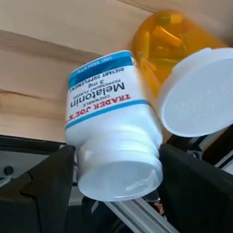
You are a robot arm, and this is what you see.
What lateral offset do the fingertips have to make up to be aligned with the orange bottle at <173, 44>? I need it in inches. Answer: Roughly 1.4 in to the right for the orange bottle at <173, 44>.
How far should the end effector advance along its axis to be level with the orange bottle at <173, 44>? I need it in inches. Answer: That'd be 1.6 in.
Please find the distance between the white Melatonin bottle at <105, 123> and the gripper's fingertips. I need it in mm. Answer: 20 mm away.
